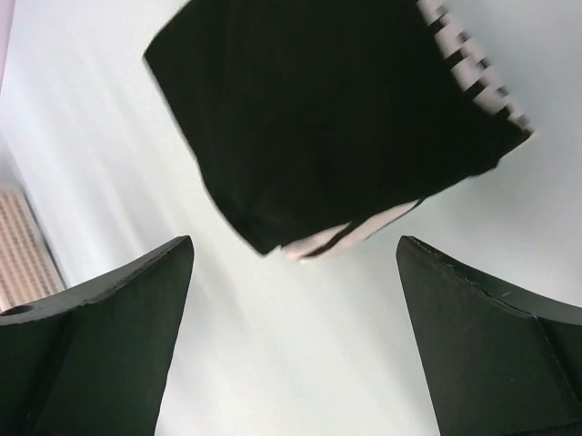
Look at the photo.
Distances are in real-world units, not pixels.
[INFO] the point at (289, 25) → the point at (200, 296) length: 0.299 m
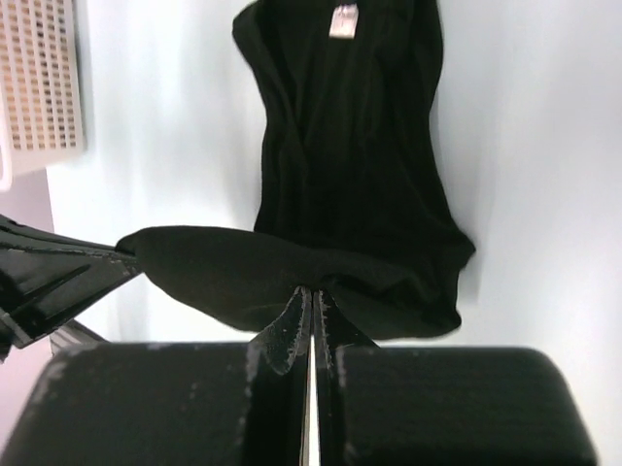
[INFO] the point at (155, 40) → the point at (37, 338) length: 0.310 m
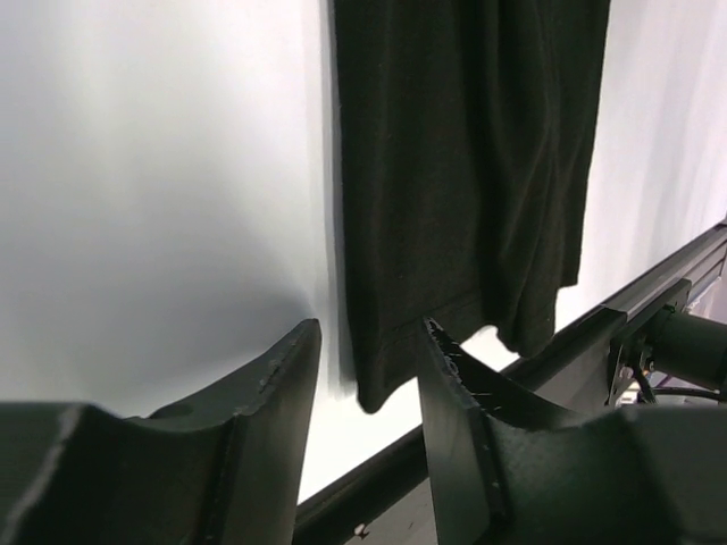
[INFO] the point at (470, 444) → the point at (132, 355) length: 0.093 m
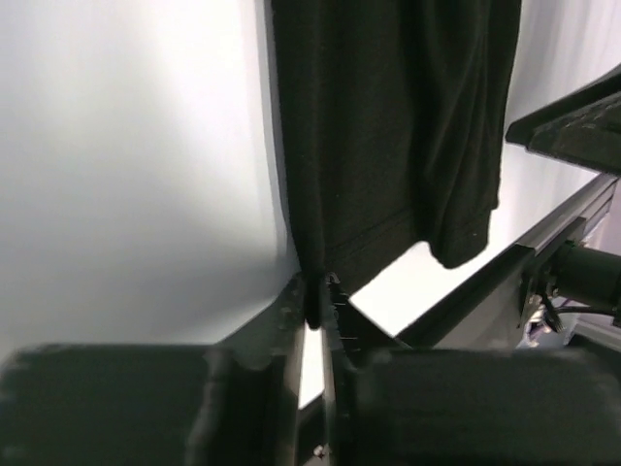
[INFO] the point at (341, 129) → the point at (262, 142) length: 0.036 m
